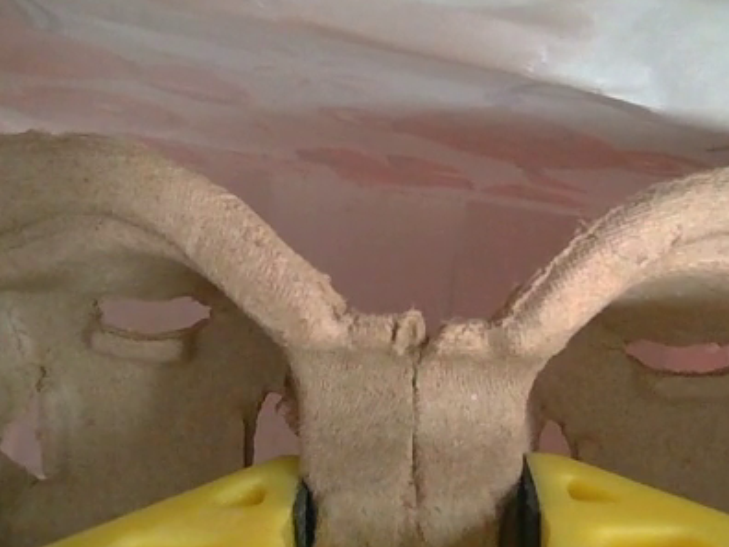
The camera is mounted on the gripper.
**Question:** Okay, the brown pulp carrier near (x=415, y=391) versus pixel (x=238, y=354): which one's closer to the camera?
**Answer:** the brown pulp carrier near (x=415, y=391)

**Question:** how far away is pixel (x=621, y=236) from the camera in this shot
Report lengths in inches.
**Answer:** about 2.9 inches

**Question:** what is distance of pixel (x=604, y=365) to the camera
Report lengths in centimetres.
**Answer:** about 11.1 centimetres

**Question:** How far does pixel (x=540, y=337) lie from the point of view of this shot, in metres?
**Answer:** about 0.075 metres

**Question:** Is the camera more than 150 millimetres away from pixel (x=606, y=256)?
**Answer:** no

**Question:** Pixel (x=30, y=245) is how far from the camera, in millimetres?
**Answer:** about 89 millimetres

